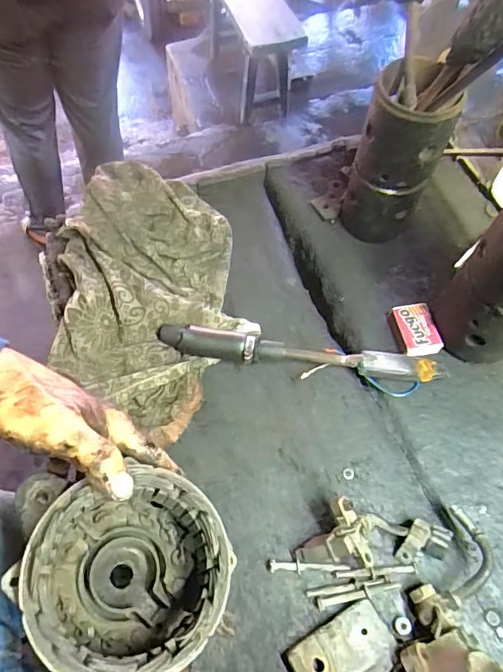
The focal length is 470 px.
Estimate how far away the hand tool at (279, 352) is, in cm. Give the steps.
Edge pixels: (158, 337), (443, 371)
Real span across the view ~ 28.9 cm
Span in pixels = sqrt((443 - 158)**2 + (371 - 337)**2) = 287 px
Depth = focal length * real span / span in pixels = 470 * 28.9 / 287 = 47.3 cm
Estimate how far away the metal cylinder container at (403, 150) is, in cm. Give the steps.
Edge pixels: (431, 60), (362, 241)
Real span across the view ~ 20.1 cm
Span in pixels = sqrt((431 - 362)**2 + (241 - 60)**2) = 194 px
Depth = focal length * real span / span in pixels = 470 * 20.1 / 194 = 48.7 cm
